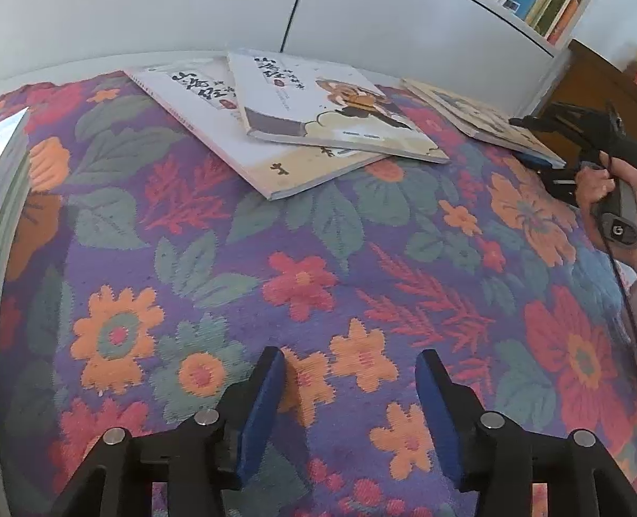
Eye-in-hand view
- depth of the point at (98, 141): 165 mm
- spatial distance the point at (104, 220) to the point at (160, 418): 99 mm
- sensor-to-point at (160, 418) distance: 95 mm
- distance from the point at (282, 94) to the point at (358, 109): 67 mm
- the point at (104, 220) depth: 136 mm
